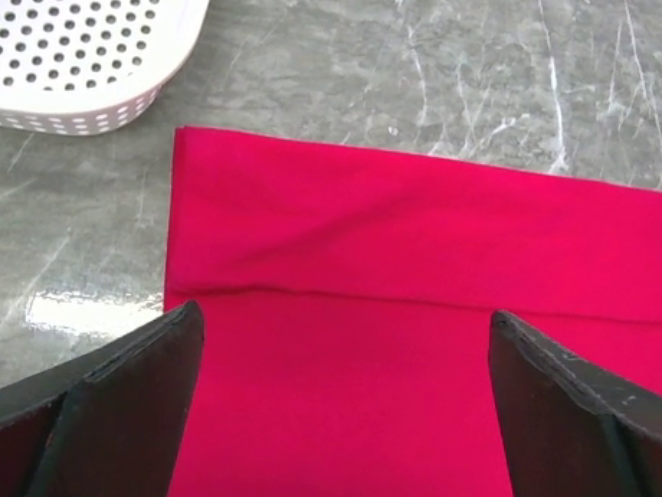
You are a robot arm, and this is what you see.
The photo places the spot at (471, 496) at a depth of 0.354 m.
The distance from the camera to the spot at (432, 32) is 0.441 m.
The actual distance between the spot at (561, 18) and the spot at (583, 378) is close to 0.478 m.
